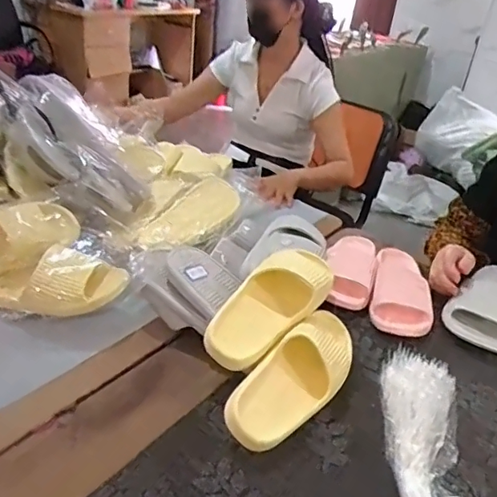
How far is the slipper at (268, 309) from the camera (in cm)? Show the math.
Opposite edges: (210, 356), (321, 258)
Real size parallel to the image plane ~ 21.0 cm
Apparent size = sqrt((321 - 210)**2 + (356 - 258)**2) = 148 px
Focal length ~ 520 px
Distance = focal length * real size / apparent size = 520 * 21.0 / 148 = 73.8 cm
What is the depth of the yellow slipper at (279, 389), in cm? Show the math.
Opposite edges: (236, 440), (347, 328)
Real size parallel to the image plane ~ 20.8 cm
Apparent size = sqrt((347 - 236)**2 + (440 - 328)**2) = 158 px
Distance = focal length * real size / apparent size = 520 * 20.8 / 158 = 68.5 cm
